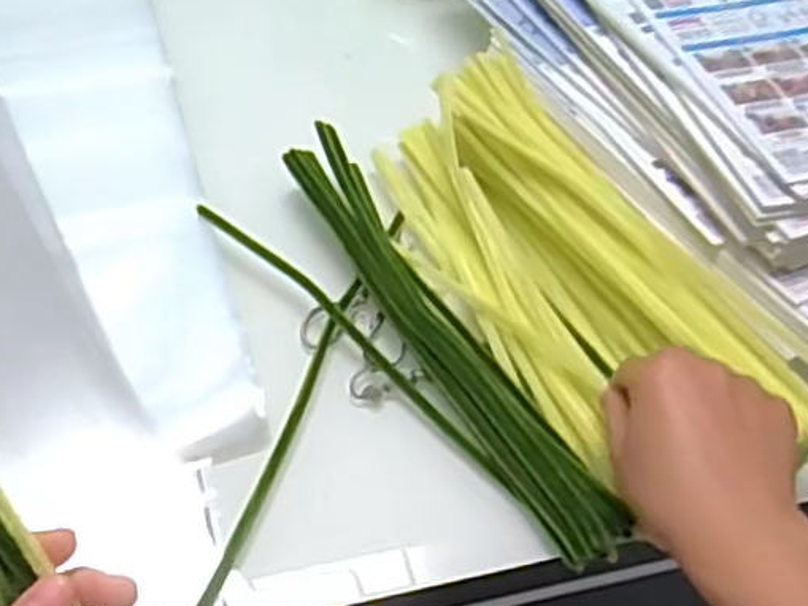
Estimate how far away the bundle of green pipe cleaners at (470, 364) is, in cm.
52.9
